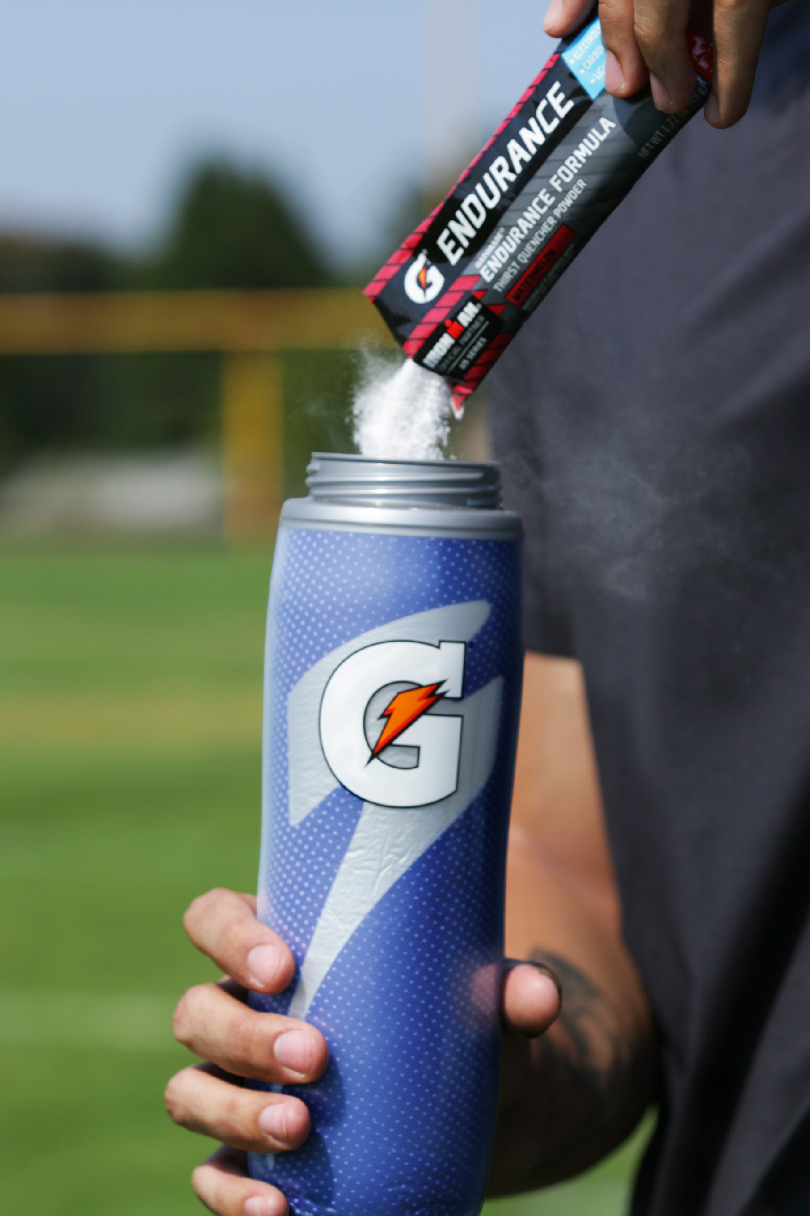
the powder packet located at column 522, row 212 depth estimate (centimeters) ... 61.4
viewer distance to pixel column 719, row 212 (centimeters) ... 73.9
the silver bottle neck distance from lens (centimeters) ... 61.7
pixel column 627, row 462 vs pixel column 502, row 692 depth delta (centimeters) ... 10.2
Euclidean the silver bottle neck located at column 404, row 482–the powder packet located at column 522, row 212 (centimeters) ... 8.9
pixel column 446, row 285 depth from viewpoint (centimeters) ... 62.4
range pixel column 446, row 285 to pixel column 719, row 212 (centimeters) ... 16.0
